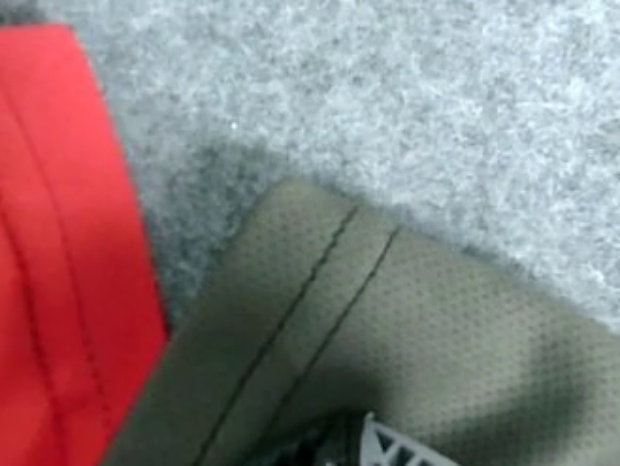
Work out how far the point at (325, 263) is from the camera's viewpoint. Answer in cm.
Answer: 13.2 centimetres
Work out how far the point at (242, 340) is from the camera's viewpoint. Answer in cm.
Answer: 13.2 centimetres
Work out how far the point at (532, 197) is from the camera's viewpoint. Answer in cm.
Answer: 14.7 centimetres
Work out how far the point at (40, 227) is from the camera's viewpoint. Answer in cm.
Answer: 13.3 centimetres
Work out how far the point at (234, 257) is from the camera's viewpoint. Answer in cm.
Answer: 13.4 centimetres
